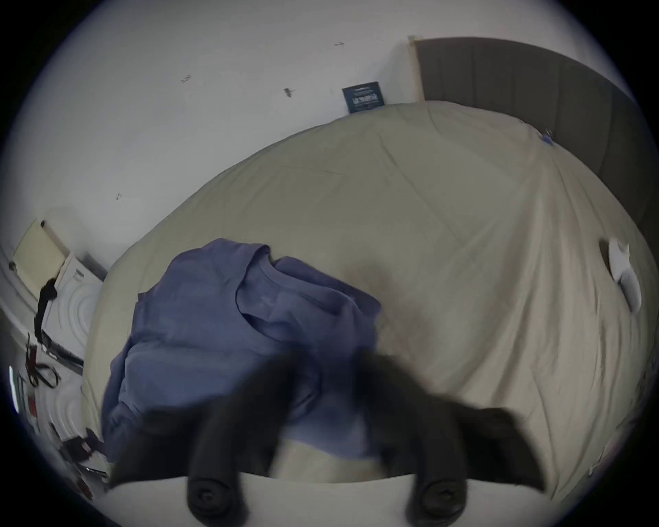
Question: How far is the spot at (490,299) from where the picture was taken? Use a full sentence.
Answer: The spot at (490,299) appears at a camera distance of 5.6 in.

Question: Along the optical axis, what's the offset from the spot at (462,366) to the spot at (486,200)? Use a full sentence.
Answer: Depth-wise, the spot at (486,200) exceeds the spot at (462,366) by 3.1 in.

Question: Could you estimate how far the spot at (256,196) is from the camera? Use a full sentence.
Answer: Looking through the camera, the spot at (256,196) is about 15.3 in away.

Question: depth of the spot at (401,342)
Use a full sentence.
Answer: The photo places the spot at (401,342) at a depth of 6.0 in.

Question: distance the spot at (302,98) and the spot at (462,366)
Use a full sentence.
Answer: The spot at (302,98) and the spot at (462,366) sit about 36.9 in from each other.

Question: Is the distance from the camera to the spot at (302,98) greater than the distance to the spot at (385,182)? (yes/no)
Answer: yes

Question: Roughly how far is the spot at (385,182) from the spot at (490,299) in the actual scene? Use a full sentence.
Answer: The spot at (490,299) lies at a distance from the spot at (385,182) of about 8.7 in.

Question: Measure the spot at (401,342) to the spot at (486,200), straight line. Use a full sentence.
Answer: Measured in 3D, the distance from the spot at (401,342) to the spot at (486,200) is 8.7 in.

